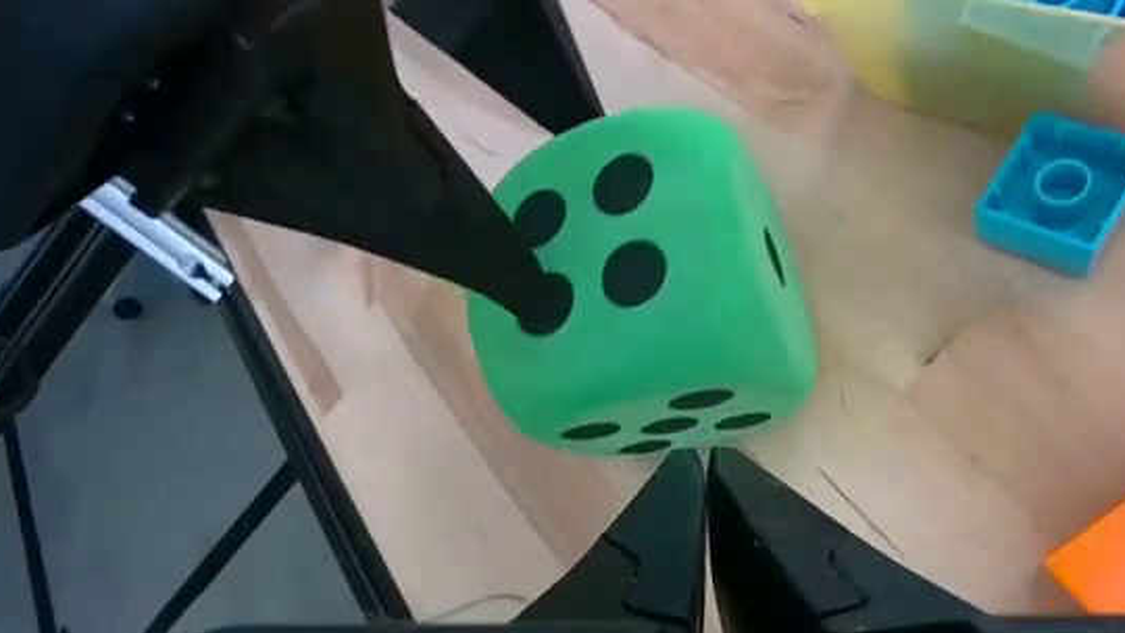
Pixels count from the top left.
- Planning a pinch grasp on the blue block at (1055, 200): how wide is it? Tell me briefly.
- Maybe 0.032 meters.
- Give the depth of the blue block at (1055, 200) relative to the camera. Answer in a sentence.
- It's roughly 0.181 meters from the lens.
